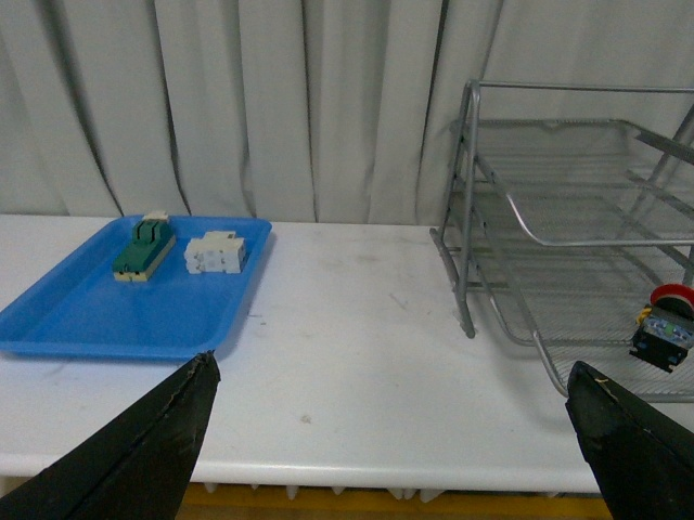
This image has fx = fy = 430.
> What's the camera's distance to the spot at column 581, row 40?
The camera is 59.3 cm from the spot at column 581, row 40.
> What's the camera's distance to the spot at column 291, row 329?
The camera is 52.3 cm from the spot at column 291, row 329.
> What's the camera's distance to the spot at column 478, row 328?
The camera is 53.7 cm from the spot at column 478, row 328.
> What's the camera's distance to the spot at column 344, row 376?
The camera is 45.9 cm from the spot at column 344, row 376.
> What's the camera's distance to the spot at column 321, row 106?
The camera is 64.6 cm from the spot at column 321, row 106.
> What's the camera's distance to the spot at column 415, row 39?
The camera is 58.7 cm from the spot at column 415, row 39.
